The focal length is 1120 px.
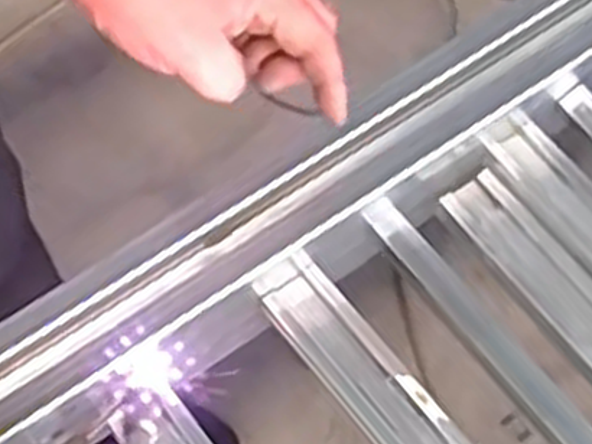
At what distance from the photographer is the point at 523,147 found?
715mm

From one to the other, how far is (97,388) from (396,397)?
0.556 feet

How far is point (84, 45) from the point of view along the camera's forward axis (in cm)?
152.4

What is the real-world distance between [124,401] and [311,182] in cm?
17.6

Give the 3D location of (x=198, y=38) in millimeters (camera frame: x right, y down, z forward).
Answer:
(-47, -89, 552)

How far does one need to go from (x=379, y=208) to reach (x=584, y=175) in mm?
135

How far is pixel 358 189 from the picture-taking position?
2.276ft

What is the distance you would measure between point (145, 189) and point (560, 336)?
0.91 meters

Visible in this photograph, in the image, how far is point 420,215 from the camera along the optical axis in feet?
2.31

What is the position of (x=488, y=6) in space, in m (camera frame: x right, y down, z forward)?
(0.291, -0.325, 1.716)

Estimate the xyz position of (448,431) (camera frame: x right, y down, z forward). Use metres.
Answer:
(0.087, 0.119, 0.630)

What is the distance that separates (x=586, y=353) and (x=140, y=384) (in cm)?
26.1

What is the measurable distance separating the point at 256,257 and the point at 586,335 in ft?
0.66

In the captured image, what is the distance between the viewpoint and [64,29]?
1514 mm

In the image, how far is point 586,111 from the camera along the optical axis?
2.368 ft

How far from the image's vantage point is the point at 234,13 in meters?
0.56

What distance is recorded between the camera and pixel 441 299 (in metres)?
0.67

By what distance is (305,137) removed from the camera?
1.54 metres
